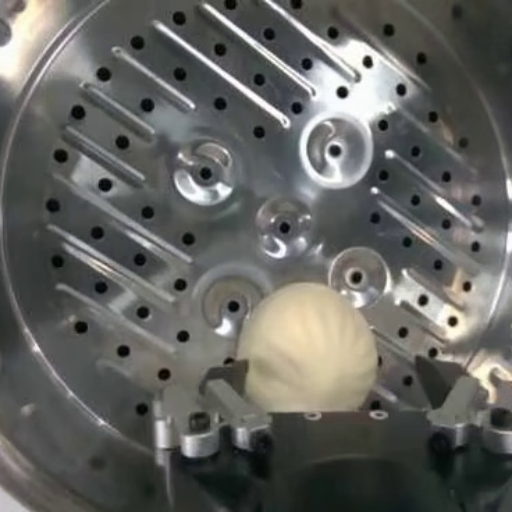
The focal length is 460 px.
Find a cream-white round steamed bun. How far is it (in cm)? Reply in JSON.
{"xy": [308, 352], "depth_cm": 24.0}
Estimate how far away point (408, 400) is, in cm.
28.1
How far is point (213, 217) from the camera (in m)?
0.247
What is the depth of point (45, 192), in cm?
22.8
